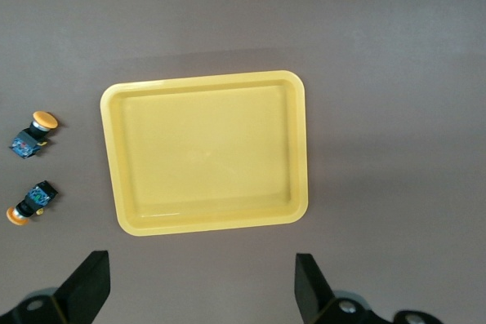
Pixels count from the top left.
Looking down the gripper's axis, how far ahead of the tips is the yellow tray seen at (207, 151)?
15.7 inches
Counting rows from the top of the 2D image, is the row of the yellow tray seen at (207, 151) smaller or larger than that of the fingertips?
smaller
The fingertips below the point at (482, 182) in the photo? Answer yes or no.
yes
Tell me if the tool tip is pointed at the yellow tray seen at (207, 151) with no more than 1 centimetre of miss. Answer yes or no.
no
